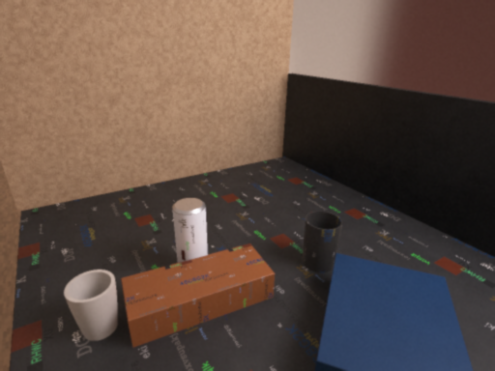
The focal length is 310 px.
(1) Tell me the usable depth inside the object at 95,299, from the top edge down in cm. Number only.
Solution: 7.5
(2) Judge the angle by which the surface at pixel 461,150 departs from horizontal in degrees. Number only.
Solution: 90
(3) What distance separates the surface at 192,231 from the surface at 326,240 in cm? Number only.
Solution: 22.4
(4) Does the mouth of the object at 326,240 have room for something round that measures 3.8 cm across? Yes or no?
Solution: Yes
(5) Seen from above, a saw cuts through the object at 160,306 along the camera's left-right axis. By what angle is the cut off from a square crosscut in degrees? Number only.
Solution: 64
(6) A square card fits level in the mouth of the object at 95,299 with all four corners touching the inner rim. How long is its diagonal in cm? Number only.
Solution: 5.2
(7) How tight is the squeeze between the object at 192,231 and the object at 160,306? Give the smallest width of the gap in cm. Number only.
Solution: 0.6
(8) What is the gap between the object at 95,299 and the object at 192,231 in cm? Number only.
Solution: 11.3
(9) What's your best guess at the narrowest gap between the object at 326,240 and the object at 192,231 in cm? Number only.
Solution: 17.3
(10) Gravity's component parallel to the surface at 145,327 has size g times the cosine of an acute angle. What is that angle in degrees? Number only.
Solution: 0
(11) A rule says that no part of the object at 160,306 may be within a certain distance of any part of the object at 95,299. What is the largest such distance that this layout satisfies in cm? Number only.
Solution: 0.9
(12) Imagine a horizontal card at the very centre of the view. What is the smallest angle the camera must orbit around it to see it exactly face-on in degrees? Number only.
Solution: 65
